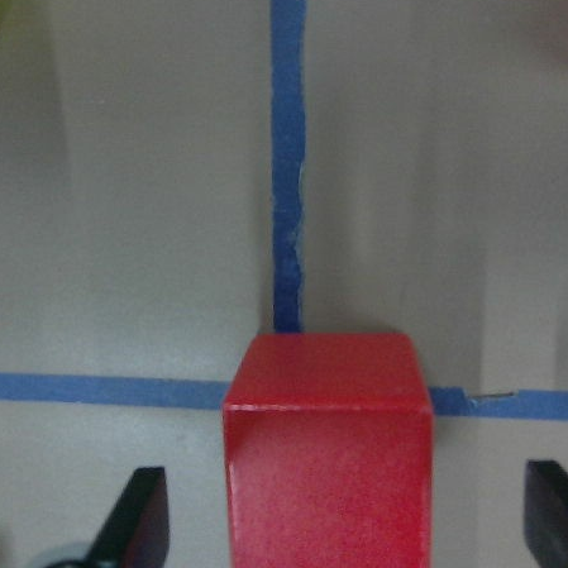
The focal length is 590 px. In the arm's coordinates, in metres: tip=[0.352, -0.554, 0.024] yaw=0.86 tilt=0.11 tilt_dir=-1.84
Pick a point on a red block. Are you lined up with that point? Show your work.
Red block: pixel (328, 447)
Going straight down, the gripper lands at: (341, 476)
Gap right in the image: about -0.002 m
Gap up in the image: about 0.019 m
Image right, in the arm's axes = (cos(yaw), sin(yaw)) = (cos(0.86), sin(0.86)) = (0.652, 0.758)
Image up, in the arm's axes = (-sin(yaw), cos(yaw)) = (-0.758, 0.652)
Move = gap right * image right + gap up * image up = -0.002 * (0.652, 0.758) + 0.019 * (-0.758, 0.652) = (-0.016, 0.011) m
Target = tip + move = (0.352, -0.554) + (-0.016, 0.011) = (0.336, -0.543) m
Distance to move = sqrt((-0.016)^2 + 0.011^2) = 0.019 m
Lined up (within 0.02 m)? 0.019 < 0.02, so yes
